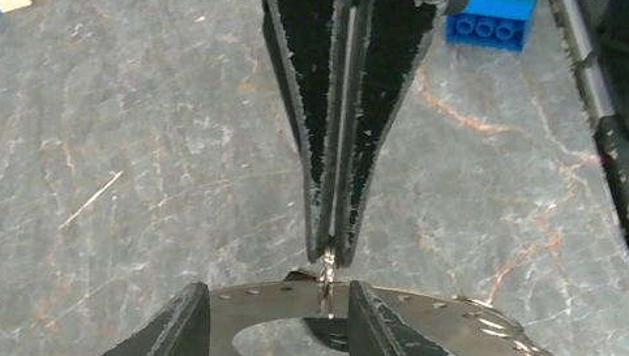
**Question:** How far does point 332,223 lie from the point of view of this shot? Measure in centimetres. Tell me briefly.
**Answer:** The picture puts point 332,223 at a depth of 14.9 cm.

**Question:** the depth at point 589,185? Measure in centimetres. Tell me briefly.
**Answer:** Measured from the camera, point 589,185 is 39.0 cm away.

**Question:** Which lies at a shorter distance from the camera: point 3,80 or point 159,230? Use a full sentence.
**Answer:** Between point 3,80 and point 159,230, the one that comes first in depth is point 159,230.

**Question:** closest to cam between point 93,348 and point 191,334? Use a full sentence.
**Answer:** In this photo, of point 93,348 and point 191,334, the one closer to the camera is point 191,334.

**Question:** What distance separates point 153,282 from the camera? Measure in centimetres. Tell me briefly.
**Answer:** The depth of point 153,282 is 40.1 cm.

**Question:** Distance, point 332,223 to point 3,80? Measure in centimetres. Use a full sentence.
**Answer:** The direct distance between point 332,223 and point 3,80 works out to 56.6 cm.

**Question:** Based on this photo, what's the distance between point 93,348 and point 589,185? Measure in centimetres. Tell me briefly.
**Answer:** From point 93,348 to point 589,185 it is 35.6 cm.

